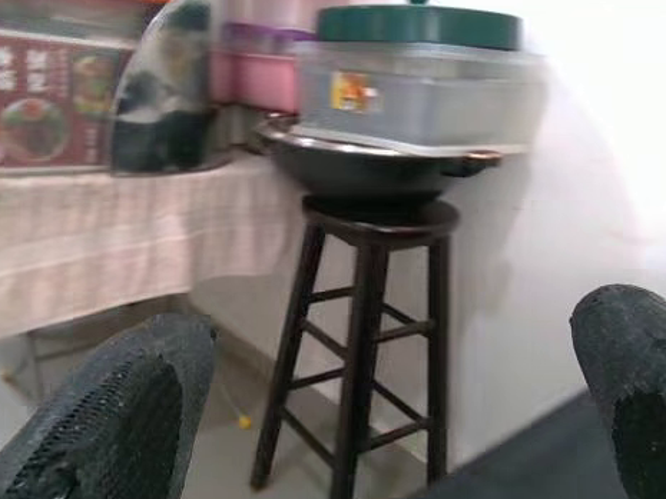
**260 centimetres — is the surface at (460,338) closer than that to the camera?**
Yes

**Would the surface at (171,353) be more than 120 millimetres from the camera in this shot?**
No

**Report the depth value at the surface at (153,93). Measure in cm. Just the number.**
91.2

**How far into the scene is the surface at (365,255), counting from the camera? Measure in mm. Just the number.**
879

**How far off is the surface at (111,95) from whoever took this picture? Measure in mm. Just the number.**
887

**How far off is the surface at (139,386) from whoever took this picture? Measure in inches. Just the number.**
2.9

